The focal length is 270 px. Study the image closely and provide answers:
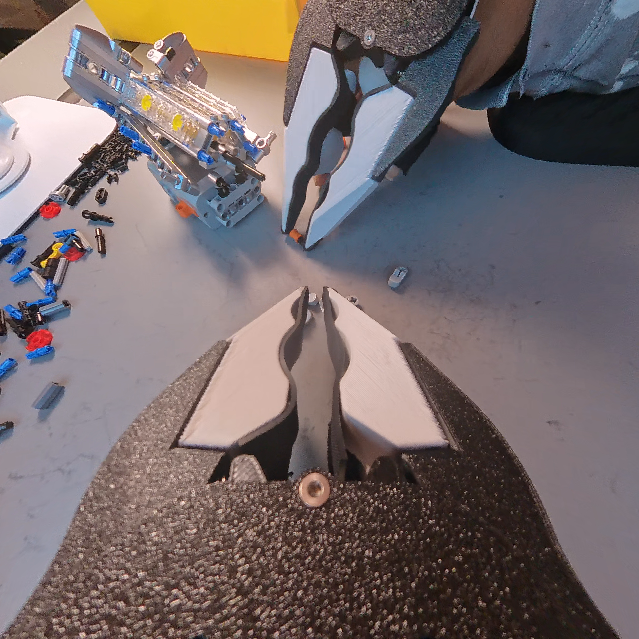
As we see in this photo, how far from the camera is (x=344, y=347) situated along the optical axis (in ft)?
0.322

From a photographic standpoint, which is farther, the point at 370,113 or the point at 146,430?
the point at 370,113

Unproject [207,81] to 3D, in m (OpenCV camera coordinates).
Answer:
(-0.123, -0.262, 0.296)

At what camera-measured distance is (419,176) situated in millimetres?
219

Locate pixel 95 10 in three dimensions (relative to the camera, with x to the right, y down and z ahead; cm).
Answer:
(-26.7, -36.9, 32.0)

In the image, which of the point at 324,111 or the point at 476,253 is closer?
the point at 324,111

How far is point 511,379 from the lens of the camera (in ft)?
0.506

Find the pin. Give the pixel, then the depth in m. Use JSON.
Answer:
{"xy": [295, 235], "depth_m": 0.201}

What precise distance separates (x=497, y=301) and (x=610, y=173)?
0.492 feet

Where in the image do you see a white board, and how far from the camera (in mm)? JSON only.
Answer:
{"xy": [52, 145], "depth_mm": 265}

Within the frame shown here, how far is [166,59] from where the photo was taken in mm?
181

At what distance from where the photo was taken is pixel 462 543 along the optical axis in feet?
0.148

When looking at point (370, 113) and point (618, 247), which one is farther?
point (618, 247)

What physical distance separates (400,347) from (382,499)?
0.053m

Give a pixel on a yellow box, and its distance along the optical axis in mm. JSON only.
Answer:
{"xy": [194, 24], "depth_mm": 292}

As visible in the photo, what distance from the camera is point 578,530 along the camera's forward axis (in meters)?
0.126

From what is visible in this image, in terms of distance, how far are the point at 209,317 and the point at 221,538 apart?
156 mm

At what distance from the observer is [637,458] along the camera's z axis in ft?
0.442

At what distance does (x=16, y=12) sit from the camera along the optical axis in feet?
5.355

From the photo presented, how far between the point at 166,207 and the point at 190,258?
0.062 metres
